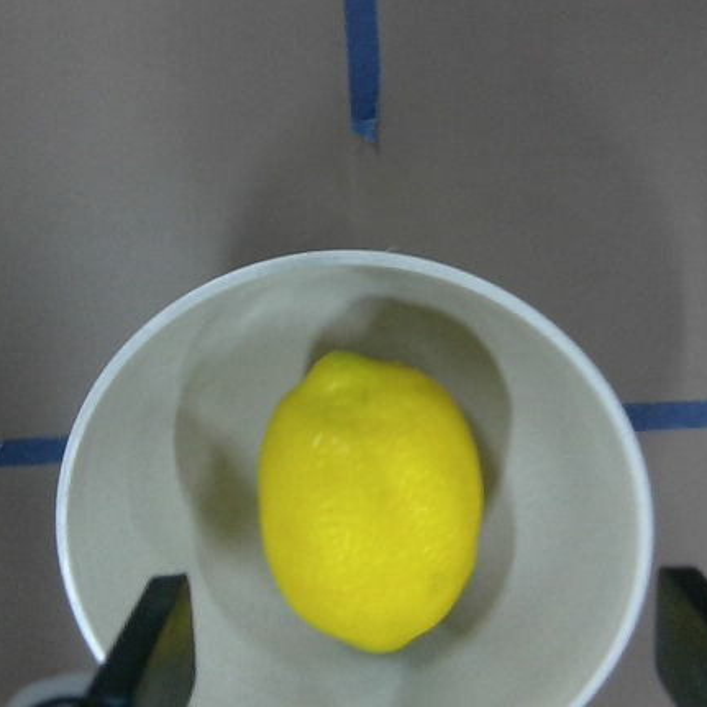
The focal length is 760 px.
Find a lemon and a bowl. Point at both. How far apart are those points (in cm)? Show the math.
Lemon: at (368, 476), depth ≈ 20.7 cm
Bowl: at (156, 492), depth ≈ 23.0 cm
Difference in the image plane ≈ 6.5 cm
Depth difference = 23.0 - 20.7 = 2.3 cm
Total distance = sqrt(difference in the image plane^2 + depth difference^2) = sqrt(6.5^2 + 2.3^2) = 6.9 cm
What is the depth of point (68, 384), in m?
0.26
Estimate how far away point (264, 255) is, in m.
0.25
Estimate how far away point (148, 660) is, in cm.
11.8
